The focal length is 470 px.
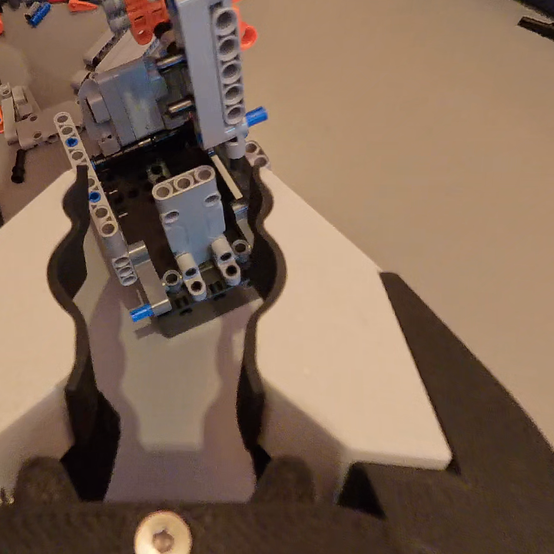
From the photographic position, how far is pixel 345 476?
0.233 feet

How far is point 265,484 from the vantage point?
6.4 cm

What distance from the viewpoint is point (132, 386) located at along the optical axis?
21.2 centimetres

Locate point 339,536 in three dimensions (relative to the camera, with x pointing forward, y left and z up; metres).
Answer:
(0.057, -0.006, -0.027)

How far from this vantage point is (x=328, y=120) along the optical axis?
281 millimetres

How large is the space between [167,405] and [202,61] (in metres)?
0.15

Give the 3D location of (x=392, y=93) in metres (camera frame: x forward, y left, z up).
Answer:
(0.290, -0.065, 0.109)

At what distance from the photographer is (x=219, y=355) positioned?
221 mm

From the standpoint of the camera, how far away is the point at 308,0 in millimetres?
328

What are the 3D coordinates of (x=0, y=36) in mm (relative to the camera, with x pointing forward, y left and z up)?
(312, 213, 187)

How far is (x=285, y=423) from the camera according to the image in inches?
2.95

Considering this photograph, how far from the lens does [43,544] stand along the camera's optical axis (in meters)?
0.05

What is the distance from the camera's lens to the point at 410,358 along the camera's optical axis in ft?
0.28
